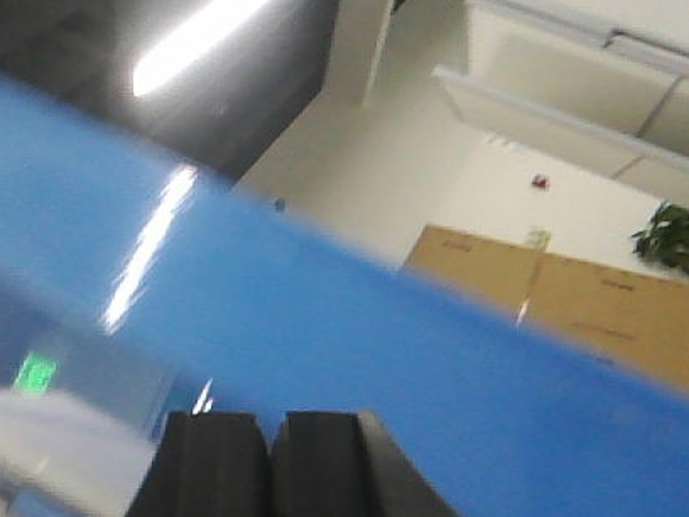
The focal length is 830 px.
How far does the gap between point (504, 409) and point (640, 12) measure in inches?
78.75

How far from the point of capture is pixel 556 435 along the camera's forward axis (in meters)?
0.25

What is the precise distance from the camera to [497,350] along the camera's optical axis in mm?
262

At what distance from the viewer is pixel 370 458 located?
0.11 meters

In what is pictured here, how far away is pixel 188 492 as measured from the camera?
0.10 meters

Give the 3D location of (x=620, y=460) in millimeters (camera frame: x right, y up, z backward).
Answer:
(76, -56, -242)

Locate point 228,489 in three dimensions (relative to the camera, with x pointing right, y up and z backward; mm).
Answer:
(-14, -27, -98)

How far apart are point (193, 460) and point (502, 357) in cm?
17.1

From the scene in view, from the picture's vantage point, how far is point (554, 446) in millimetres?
244

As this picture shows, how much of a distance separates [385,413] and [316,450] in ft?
0.47

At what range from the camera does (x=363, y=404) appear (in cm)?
24.8

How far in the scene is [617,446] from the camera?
24.4 cm

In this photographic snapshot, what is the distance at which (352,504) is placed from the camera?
0.326ft

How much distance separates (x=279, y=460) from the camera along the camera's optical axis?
0.348 ft

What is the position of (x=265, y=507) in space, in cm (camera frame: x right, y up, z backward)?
(-0.9, -2.9, -9.8)

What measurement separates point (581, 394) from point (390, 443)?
155 mm
